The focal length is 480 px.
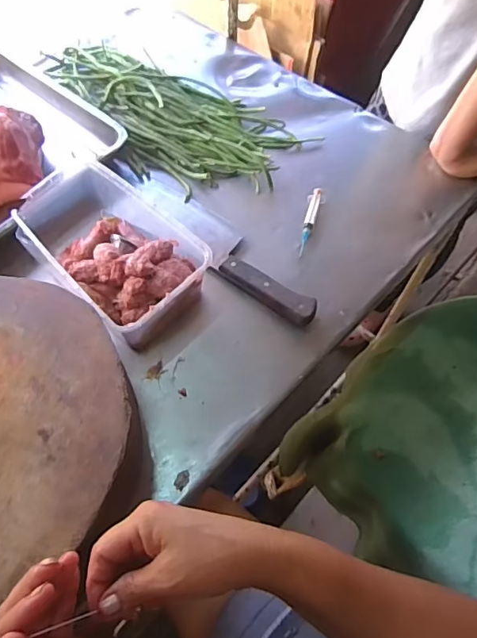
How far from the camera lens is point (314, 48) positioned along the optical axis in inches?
58.40

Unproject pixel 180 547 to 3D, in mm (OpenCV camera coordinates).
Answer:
(-39, 152, 312)

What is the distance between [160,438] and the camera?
0.551 meters

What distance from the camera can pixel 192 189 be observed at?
29.12 inches

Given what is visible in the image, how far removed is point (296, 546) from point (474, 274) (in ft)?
4.656

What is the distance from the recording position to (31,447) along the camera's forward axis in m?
0.439

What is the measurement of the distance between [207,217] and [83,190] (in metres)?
0.178

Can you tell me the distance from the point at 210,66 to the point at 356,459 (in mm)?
731

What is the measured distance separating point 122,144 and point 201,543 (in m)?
0.618

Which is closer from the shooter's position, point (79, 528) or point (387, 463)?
point (79, 528)

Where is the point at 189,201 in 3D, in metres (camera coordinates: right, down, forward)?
(-0.073, -0.172, 0.721)

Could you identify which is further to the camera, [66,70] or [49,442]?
[66,70]

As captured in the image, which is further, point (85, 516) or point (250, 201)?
point (250, 201)

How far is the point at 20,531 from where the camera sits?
0.399m

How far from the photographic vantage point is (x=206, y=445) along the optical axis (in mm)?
549

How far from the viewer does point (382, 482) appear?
66.6 centimetres

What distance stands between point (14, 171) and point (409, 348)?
653mm

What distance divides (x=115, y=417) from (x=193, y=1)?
4.720 feet

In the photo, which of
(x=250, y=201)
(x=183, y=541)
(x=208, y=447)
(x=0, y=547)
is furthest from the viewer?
(x=250, y=201)

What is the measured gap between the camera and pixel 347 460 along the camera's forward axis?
28.24 inches

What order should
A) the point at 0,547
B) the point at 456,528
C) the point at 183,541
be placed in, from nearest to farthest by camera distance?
1. the point at 183,541
2. the point at 0,547
3. the point at 456,528

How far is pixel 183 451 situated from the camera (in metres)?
0.544

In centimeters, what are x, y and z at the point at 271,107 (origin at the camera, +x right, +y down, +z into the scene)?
(5.3, -35.5, 84.8)
